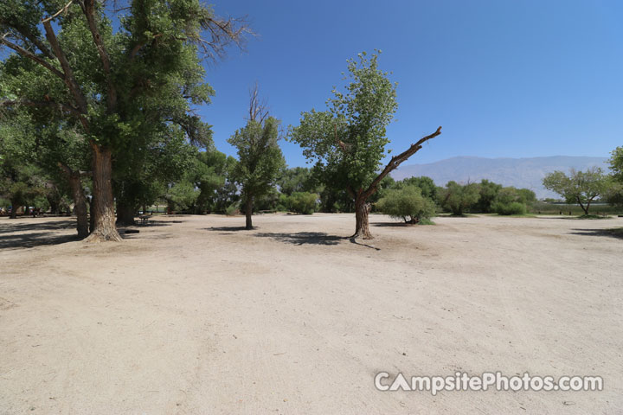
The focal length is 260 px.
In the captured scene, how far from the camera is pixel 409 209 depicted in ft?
76.2

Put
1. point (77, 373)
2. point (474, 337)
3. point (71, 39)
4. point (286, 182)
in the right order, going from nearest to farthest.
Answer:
point (77, 373)
point (474, 337)
point (71, 39)
point (286, 182)

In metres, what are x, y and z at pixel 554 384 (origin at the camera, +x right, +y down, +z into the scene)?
(2.43, 1.77, 2.61)

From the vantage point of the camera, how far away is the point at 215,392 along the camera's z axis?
2.28 m

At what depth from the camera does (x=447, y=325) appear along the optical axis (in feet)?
12.4

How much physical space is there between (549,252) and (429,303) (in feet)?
26.9

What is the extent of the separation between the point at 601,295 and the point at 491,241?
7830 mm

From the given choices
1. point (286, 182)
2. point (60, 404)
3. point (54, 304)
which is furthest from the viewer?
point (286, 182)

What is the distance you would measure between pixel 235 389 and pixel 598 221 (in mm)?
39078

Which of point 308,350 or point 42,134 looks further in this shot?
point 42,134

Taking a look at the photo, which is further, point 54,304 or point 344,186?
point 344,186

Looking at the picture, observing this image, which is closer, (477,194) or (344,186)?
(344,186)

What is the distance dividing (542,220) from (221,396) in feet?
125

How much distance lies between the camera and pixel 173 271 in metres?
6.33

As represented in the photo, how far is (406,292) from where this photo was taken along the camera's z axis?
17.1 feet

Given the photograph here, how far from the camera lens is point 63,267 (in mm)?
6543

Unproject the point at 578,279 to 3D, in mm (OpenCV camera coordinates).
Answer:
(6358, 1721, 6199)

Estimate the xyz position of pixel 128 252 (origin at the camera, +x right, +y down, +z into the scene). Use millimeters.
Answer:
(-6087, 1511, 8656)

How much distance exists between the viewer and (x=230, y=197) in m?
47.8

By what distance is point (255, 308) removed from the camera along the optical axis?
13.9 feet

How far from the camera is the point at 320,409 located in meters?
2.14

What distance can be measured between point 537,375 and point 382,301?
227 cm

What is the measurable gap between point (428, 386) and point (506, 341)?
1.58 m
